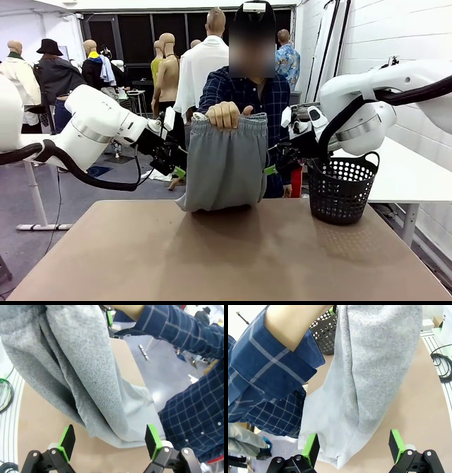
So is the spot at (329, 323) further from the camera than 12 in, would you say? -> Yes
Depth to the checked blue sleeve seen at (274, 364), please. In inches, please. Just the number. -> 5.2
Is the spot at (259, 457) at less than 100 in from the camera? -> Yes
Which is nearer to the camera, would you say: the spot at (440, 415) or the spot at (263, 468)? -> spot at (440, 415)
please estimate depth for the spot at (289, 442)
In inches, please. Just the number. -> 62.7
Say the depth of the spot at (277, 452). In inches, please. Just the number. -> 63.1
Distance of the checked blue sleeve seen at (274, 364) relative to the spot at (259, 457)? In inches, please. Just the number. -> 85.2
